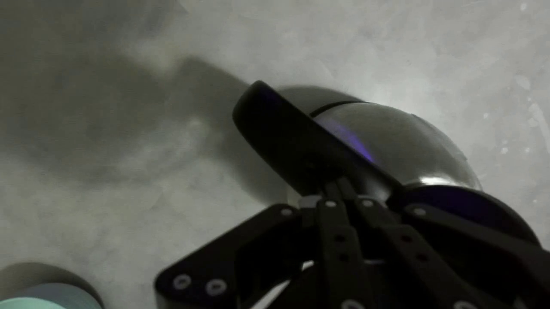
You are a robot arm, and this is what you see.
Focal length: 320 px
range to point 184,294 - 8.1 cm
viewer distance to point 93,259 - 41.6 cm
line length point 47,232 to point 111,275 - 9.8 cm
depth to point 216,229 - 41.2 cm
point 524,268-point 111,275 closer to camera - point 524,268
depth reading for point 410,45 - 37.1 cm
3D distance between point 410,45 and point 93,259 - 48.1 cm
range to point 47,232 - 40.7 cm
